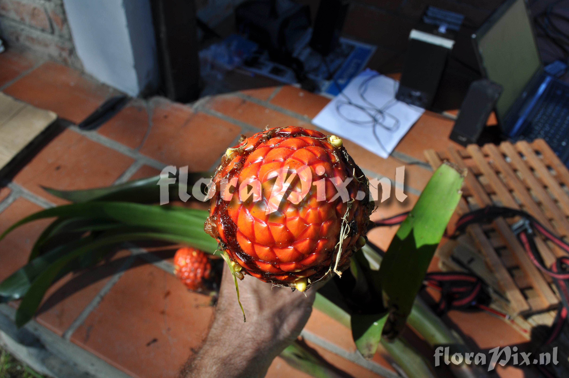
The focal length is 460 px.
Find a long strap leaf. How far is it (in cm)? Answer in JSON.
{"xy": [68, 258], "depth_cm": 70.8}
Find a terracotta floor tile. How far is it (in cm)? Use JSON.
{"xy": [71, 165], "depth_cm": 98.8}
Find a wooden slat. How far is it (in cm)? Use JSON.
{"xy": [503, 223], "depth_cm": 87.4}
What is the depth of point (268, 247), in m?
0.46
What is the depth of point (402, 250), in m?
0.65
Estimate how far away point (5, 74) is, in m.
1.15
